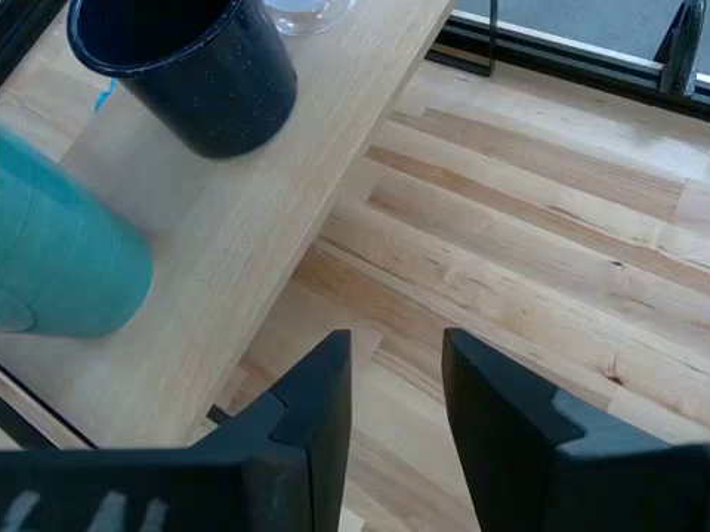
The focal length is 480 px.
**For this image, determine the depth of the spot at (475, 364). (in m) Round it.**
0.08 m

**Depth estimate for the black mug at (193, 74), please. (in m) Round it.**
0.23 m

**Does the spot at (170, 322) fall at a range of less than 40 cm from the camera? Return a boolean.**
True

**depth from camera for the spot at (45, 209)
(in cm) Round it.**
21 cm

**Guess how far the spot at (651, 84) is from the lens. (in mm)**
399 mm

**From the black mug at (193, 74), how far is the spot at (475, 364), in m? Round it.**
0.20 m

